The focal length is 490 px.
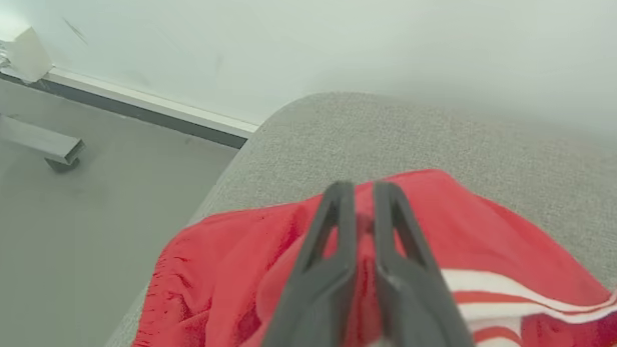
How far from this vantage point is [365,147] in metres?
0.404

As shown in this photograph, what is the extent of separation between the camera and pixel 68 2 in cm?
68.7

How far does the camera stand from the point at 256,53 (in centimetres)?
62.5

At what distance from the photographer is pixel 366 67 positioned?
575mm

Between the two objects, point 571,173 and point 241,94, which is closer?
point 571,173

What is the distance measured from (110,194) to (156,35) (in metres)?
0.270

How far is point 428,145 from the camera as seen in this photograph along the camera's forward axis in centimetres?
40.1

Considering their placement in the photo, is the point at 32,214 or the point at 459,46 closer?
the point at 459,46

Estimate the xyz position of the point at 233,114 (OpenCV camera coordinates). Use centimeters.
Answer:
(-10.7, -8.7, 72.8)

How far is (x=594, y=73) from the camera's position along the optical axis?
47.4cm

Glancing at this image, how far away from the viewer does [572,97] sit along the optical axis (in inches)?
19.69

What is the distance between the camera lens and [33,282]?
70.5 centimetres

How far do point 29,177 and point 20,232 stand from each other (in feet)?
0.359

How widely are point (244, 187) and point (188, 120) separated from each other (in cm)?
44.6

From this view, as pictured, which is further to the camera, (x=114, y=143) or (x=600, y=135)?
(x=114, y=143)

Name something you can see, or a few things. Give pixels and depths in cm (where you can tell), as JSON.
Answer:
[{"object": "garment", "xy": [535, 301]}, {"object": "small white box", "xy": [15, 46], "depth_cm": 78.7}]

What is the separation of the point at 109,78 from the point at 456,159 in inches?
23.37

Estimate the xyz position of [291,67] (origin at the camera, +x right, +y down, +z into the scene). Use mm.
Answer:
(-19, -134, 619)
